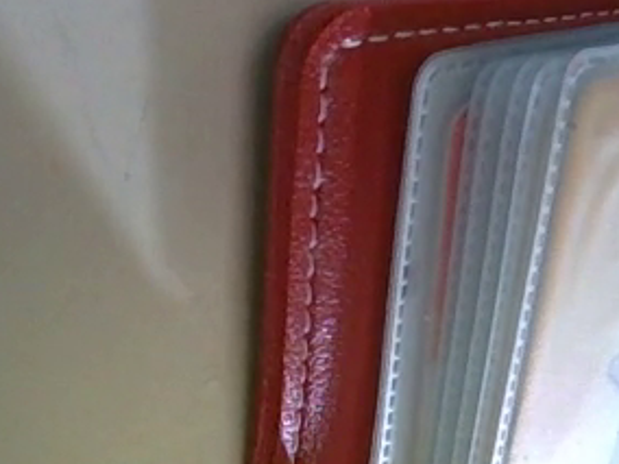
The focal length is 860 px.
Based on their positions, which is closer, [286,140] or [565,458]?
[286,140]

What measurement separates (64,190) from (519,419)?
0.056 m

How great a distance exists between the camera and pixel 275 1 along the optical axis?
69mm

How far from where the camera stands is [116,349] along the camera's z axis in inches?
2.81

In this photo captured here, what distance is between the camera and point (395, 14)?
0.074 m

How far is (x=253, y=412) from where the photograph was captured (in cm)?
8.5

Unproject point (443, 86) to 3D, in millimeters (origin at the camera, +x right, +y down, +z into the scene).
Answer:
(12, -13, 78)

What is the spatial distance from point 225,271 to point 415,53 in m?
0.026

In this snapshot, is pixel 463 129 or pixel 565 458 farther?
pixel 565 458

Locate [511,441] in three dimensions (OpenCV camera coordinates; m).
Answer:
(0.022, 0.023, 0.094)

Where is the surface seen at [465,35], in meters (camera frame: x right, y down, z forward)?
(0.014, -0.018, 0.080)

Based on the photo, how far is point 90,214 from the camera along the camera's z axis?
0.065 m

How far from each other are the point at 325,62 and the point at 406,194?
0.052ft

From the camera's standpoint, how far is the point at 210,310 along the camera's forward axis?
0.077 meters

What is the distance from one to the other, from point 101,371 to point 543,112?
45 mm

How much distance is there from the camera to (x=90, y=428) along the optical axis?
73 millimetres

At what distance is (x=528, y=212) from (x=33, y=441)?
49 millimetres

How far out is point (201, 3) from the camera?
0.213 ft

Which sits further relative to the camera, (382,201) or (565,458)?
(565,458)

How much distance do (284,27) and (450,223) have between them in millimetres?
26

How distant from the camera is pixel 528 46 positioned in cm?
8.2
